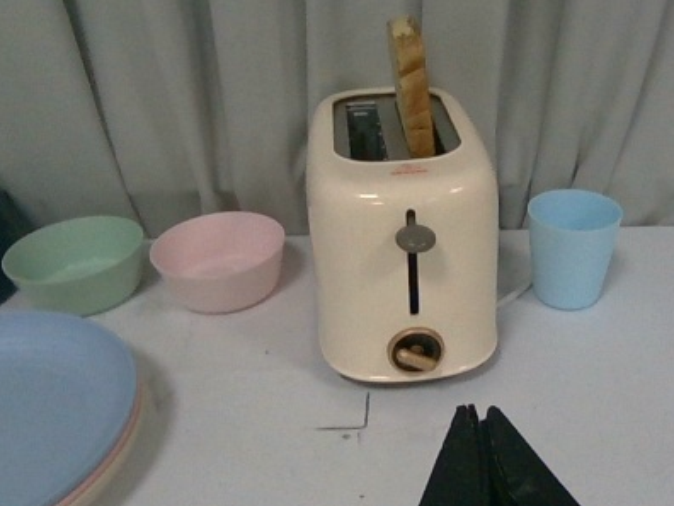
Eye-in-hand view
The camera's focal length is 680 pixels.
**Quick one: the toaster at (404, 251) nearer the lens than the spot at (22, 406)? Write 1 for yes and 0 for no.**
1

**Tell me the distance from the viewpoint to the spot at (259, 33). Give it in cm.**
Close to 56.9 cm.

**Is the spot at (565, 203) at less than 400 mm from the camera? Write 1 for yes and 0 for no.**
0

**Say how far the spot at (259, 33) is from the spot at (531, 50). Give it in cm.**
About 23.3 cm, straight-line.

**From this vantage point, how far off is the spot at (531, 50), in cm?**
57.9 cm or so.

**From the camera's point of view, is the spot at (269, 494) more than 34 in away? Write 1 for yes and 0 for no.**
0

